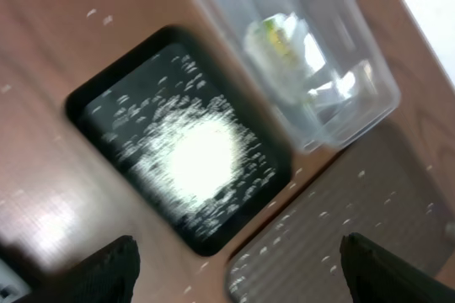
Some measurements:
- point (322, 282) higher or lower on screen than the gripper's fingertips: Lower
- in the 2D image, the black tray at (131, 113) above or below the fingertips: Above
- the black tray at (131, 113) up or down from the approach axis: Down
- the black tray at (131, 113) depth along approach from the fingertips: 11.2 inches
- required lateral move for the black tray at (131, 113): Left
